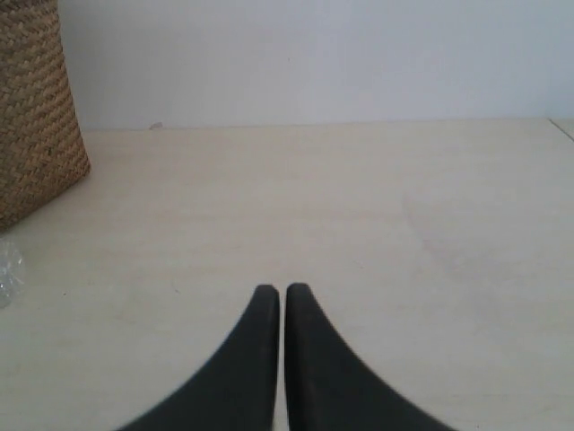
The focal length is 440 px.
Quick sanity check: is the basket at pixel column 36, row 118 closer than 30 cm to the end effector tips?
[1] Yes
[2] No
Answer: [2]
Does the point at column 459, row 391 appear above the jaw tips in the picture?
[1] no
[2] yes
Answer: [1]
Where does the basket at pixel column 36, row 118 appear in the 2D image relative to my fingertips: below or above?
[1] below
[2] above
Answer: [2]
